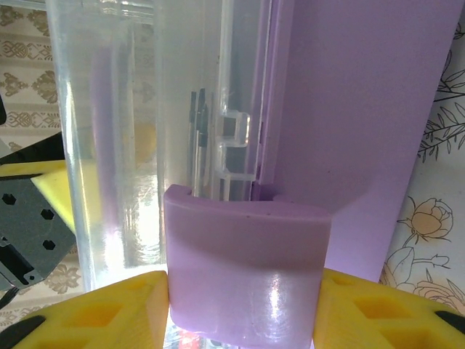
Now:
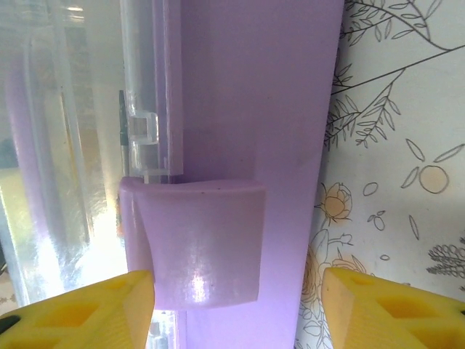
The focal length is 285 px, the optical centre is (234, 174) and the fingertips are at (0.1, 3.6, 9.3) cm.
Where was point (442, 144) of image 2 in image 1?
out of view
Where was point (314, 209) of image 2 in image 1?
[397, 225]
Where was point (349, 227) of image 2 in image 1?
[446, 249]
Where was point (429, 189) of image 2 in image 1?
out of view
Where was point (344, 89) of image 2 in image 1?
[453, 96]
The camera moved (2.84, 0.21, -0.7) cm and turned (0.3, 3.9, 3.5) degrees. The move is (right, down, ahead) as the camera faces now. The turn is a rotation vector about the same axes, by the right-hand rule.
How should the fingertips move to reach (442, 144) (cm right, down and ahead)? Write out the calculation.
Match in image 1: out of view, so can't triangulate
Depth ≈ 8.8 cm
Right of the camera = (x − centre x) × depth ÷ focal length = (442 − 234) × 8.8 ÷ 285 = 6.4 cm
Down from the camera = (y − centre y) × depth ÷ focal length = (144 − 174) × 8.8 ÷ 285 = -0.9 cm
From the fingertips = (right, down, depth) − fingertips = (6.4, -0.9, 8.8) − (0.1, 3.6, 9.3) = (6.3, -4.5, -0.5) cm
Between the fingers? no
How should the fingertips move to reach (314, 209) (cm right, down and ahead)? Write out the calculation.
Match in image 1: (397, 225)
Lens distortion: small
Without the rotation = (397, 225) rotated by (-0.3, -3.9, -3.5) degrees = (375, 216)
Shift in x = 375 − 314 = 61 px
Pixels from centre = 375 − 234 = 141 px
Depth = (focal length × move right − pixels from centre × move ahead) ÷ shift = (285 × 2.84 − 141 × (-0.7)) ÷ 61 = (809.4 − (-98.7)) ÷ 61 = 908.1 ÷ 61 = 14.9 cm
Right of the camera = (x − centre x) × depth ÷ focal length = (314 − 234) × 14.9 ÷ 285 = 4.2 cm
Down from the camera = (y − centre y) × depth ÷ focal length = (209 − 174) × 14.9 ÷ 285 = 1.8 cm
From the fingertips = (right, down, depth) − fingertips = (4.2, 1.8, 14.9) − (0.1, 3.6, 9.3) = (4.1, -1.8, 5.6) cm
Between the fingers? no
